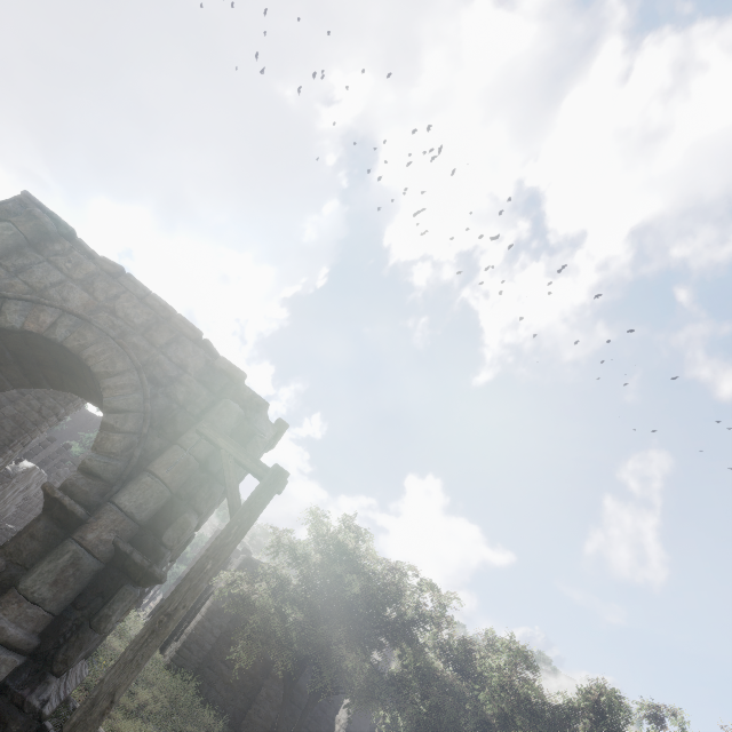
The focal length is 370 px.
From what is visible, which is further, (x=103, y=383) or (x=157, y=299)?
(x=157, y=299)

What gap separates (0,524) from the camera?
43.5ft

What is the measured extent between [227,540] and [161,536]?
215cm

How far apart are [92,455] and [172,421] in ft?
4.30

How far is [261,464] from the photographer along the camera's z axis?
5.40 metres

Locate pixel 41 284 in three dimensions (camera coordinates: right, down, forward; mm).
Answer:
(-6392, -1612, 7215)

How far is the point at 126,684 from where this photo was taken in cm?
372

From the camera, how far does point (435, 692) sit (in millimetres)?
12539

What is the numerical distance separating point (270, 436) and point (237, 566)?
16.4m

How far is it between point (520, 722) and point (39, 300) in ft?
51.7

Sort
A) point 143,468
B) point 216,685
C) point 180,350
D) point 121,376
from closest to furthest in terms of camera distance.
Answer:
1. point 143,468
2. point 121,376
3. point 180,350
4. point 216,685

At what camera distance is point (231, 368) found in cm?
800

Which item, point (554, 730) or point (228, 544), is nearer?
point (228, 544)

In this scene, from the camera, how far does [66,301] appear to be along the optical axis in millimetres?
7258

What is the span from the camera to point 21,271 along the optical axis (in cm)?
716

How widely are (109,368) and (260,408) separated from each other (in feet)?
9.47

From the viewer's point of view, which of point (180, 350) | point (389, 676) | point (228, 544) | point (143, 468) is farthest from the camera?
point (389, 676)

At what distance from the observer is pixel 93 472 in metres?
6.06

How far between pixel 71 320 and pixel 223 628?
61.2 feet

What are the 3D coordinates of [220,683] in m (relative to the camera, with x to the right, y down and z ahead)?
(-7.23, 15.73, 18.14)

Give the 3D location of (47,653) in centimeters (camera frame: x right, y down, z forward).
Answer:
(-430, 388, 494)

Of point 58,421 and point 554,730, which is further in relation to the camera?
point 58,421

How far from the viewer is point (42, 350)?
23.5ft
